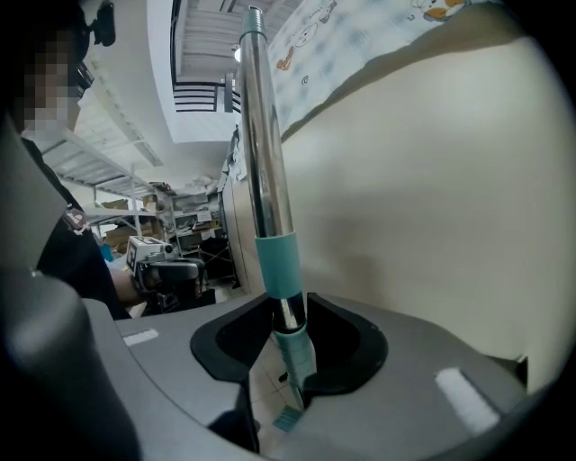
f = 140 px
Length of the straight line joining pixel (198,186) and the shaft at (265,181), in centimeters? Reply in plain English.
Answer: Somewhere around 320.9 centimetres.
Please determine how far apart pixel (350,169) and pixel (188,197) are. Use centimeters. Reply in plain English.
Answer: Just about 334.5 centimetres.
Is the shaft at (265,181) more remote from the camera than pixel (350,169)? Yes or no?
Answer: No
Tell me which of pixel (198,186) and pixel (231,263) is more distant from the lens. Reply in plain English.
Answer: Pixel (198,186) is deeper.
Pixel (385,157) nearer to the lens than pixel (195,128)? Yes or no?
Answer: Yes
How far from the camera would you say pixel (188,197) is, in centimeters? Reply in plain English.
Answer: Roughly 254.8 centimetres.
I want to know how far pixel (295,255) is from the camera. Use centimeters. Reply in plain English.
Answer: The camera is 9.1 centimetres from pixel (295,255).
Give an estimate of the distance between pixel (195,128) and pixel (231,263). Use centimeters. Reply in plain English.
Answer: About 233.8 centimetres, straight-line.
